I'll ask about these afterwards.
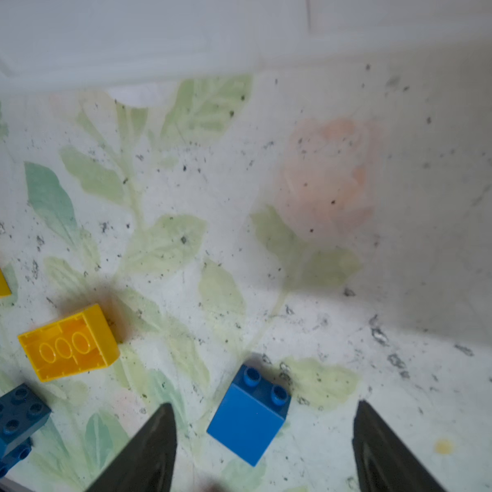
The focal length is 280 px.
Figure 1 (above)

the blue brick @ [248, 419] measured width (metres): 0.03
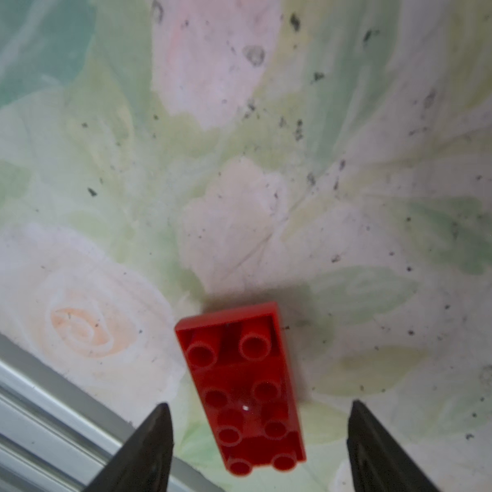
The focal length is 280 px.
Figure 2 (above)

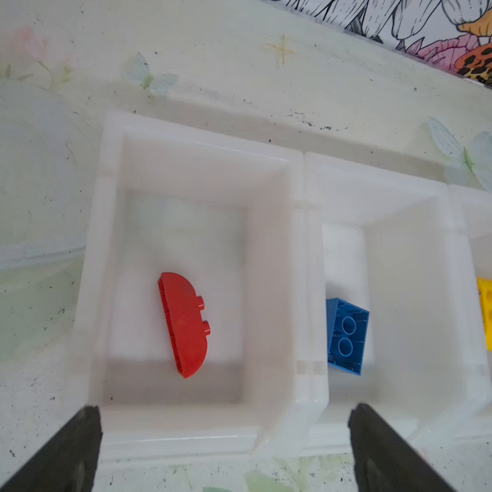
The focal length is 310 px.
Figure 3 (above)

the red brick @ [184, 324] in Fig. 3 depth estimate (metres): 0.20
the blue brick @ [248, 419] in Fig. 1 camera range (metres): 0.14
